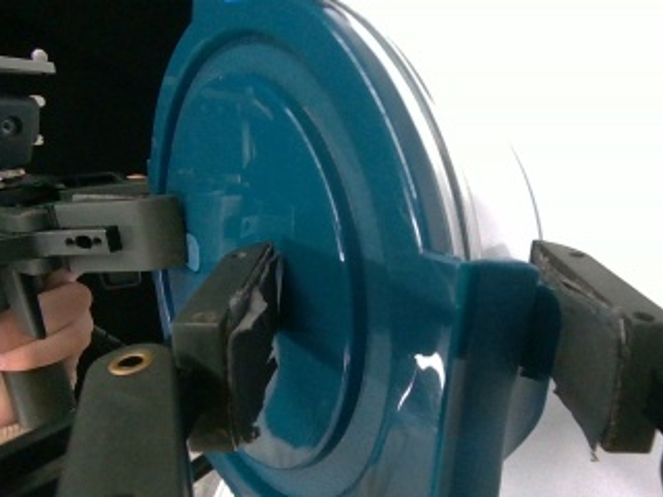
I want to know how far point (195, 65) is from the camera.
5.7 inches.
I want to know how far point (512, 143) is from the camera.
6.6 inches.
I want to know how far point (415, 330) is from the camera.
2.8 inches.
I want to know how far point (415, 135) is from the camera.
2.9 inches.
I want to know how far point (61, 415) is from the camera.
9.2 inches.
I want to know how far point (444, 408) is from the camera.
2.7 inches.
